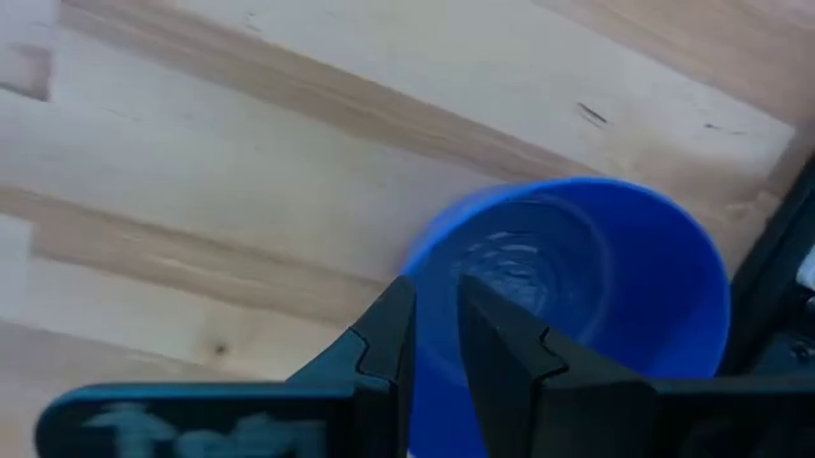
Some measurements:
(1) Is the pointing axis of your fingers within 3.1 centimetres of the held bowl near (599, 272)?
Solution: no
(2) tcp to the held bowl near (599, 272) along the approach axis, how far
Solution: The held bowl near (599, 272): 57 millimetres.
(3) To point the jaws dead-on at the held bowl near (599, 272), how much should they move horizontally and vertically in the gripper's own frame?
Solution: Shift 69 millimetres to the right and 22 millimetres down.
